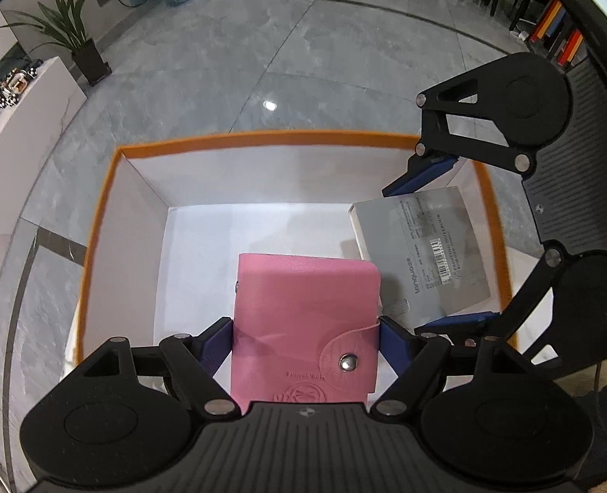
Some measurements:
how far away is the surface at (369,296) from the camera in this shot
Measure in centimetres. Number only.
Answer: 12.5
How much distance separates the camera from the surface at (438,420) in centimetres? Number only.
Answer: 4.9
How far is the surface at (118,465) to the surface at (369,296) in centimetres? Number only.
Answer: 11.2
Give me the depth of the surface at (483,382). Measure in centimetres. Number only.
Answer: 5.9
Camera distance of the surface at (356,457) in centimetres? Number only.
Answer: 4.3
